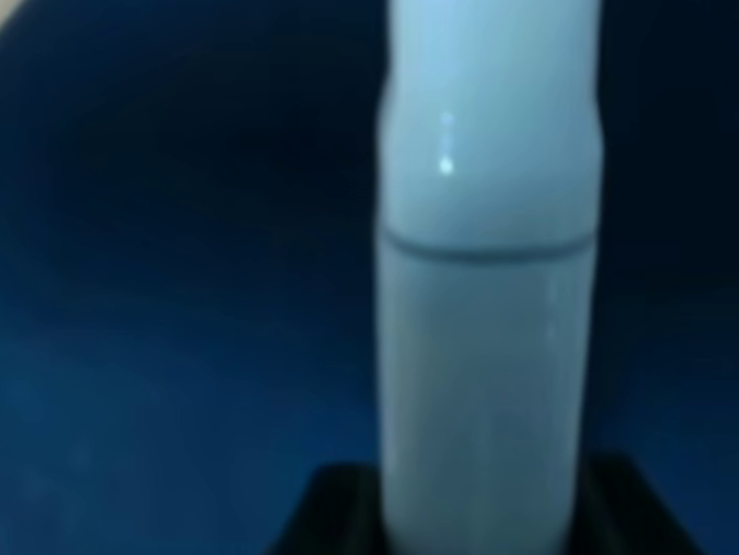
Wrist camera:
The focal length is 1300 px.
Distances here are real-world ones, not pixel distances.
[request] I'm wondering how far the point at <315, 7> is from the point at <699, 210>. A rough figure will do. Reply in plain English.
[reply] Close to 55 mm.
[request] If I'm looking through this camera, how far away is the point at <278, 321>? A rough figure will do. Reply in plain English.
[reply] Roughly 168 mm.
[request] What's the z-distance of the point at <33, 494> from the camera? A rough figure will do. Reply in plain English.
[reply] 171 mm from the camera.
